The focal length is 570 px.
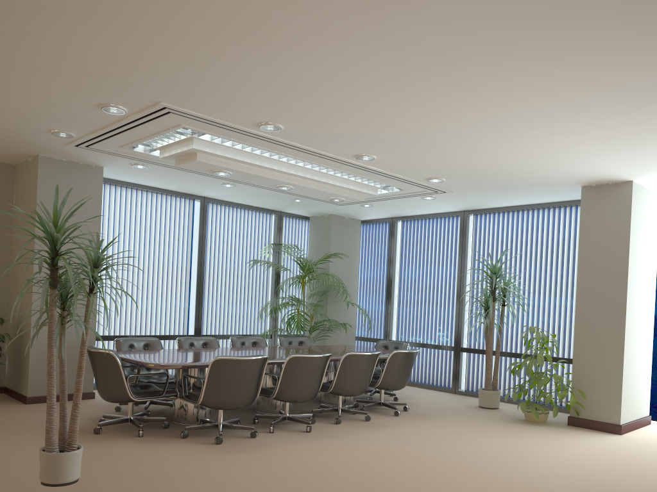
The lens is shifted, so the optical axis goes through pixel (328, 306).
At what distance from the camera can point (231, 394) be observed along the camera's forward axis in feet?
18.0

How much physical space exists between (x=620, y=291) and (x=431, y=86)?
4079mm

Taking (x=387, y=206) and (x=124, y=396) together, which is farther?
(x=387, y=206)

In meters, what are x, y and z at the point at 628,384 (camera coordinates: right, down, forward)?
(3.66, 0.95, 6.90)

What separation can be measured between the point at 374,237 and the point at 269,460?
261 inches

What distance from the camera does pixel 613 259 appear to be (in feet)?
22.5

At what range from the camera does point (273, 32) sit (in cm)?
346

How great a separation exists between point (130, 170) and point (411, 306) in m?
5.26

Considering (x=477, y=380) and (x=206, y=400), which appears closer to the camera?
(x=206, y=400)

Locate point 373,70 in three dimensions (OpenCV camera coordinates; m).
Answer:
(0.32, -1.64, 3.94)

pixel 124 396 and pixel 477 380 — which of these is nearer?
pixel 124 396

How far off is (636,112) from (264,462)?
419 cm

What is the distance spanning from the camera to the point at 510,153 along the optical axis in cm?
583

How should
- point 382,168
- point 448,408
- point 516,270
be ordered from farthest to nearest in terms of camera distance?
1. point 516,270
2. point 448,408
3. point 382,168

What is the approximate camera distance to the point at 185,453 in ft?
16.6

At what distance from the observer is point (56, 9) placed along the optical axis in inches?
130

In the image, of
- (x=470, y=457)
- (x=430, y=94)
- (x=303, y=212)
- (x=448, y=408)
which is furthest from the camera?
(x=303, y=212)

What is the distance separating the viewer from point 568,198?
795 centimetres

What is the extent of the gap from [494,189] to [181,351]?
458 cm

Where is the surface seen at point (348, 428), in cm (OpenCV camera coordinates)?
(23, 138, 637)

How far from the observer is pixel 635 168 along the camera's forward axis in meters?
6.17

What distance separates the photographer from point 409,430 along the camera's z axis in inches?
253

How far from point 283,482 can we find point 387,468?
1000 mm
